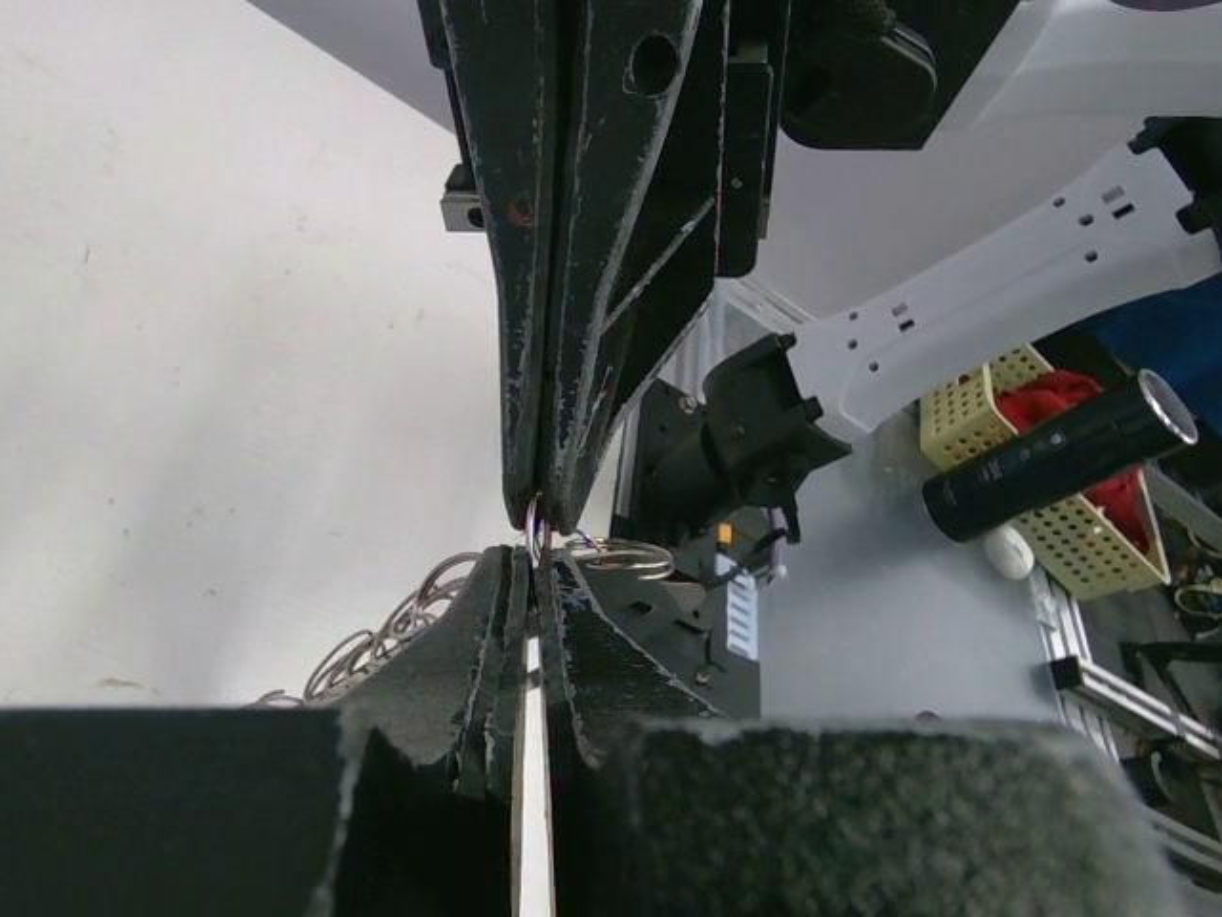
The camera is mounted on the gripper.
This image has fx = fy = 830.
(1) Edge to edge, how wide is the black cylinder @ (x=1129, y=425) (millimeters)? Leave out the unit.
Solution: 66
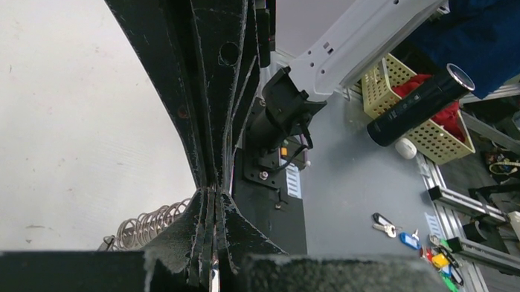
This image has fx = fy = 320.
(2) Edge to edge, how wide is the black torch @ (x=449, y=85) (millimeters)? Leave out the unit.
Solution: 67
